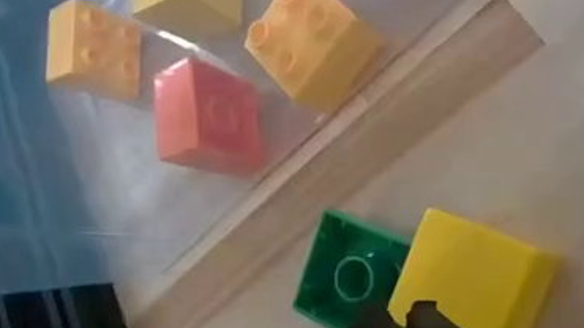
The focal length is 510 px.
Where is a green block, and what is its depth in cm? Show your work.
Location: (352, 273)
Edge pixels: (328, 327), (368, 225)
Size in the image = √((368 - 328)² + (327 - 225)²) = 110 px
True size ≈ 3.1 cm
Depth = focal length · true size / size in the image = 510 · 3.1 / 110 = 14.4 cm
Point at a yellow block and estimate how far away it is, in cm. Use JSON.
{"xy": [477, 279], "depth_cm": 11.8}
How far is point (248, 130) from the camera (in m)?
0.186
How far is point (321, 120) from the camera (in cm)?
18.2
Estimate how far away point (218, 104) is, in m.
0.175
